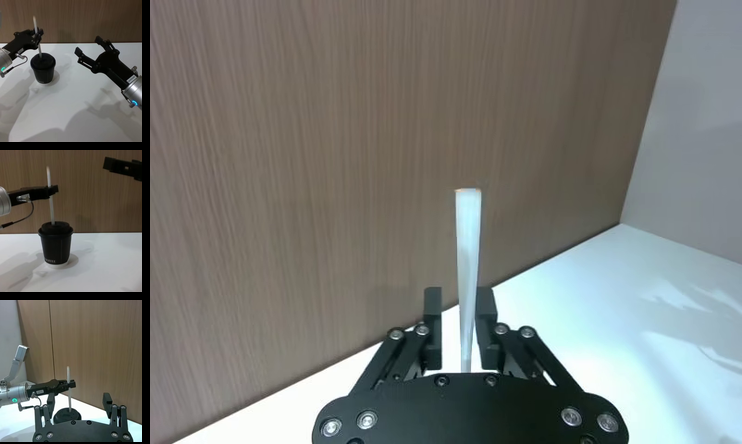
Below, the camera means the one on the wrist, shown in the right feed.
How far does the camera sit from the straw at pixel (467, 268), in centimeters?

15.3 cm

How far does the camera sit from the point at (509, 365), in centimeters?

15.2 cm

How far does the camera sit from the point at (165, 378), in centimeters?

28.2 cm

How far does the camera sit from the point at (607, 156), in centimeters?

64.8 cm

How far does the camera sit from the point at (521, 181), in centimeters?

50.4 cm

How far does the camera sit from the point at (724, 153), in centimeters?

62.0 cm

